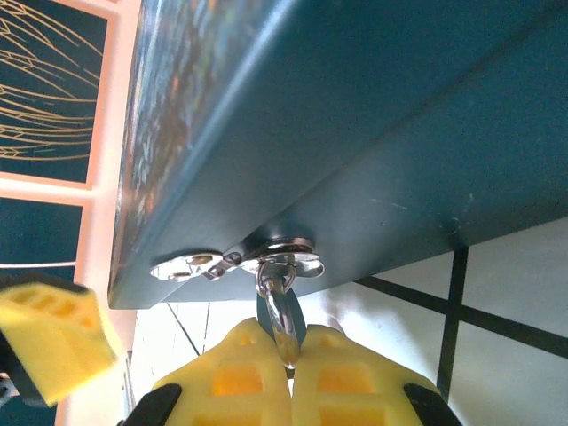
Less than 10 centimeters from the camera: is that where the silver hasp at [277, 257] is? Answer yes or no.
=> Yes.
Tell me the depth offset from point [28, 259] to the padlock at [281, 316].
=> -53.2 centimeters.
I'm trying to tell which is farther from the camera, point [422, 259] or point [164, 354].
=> Point [164, 354].
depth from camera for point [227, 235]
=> 7.5 centimeters.
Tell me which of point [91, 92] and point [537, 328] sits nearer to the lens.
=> Point [537, 328].
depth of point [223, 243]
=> 7.8 centimeters.
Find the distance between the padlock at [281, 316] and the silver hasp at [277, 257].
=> 1.3 centimeters.
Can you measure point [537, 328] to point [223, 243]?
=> 6.8 centimeters.
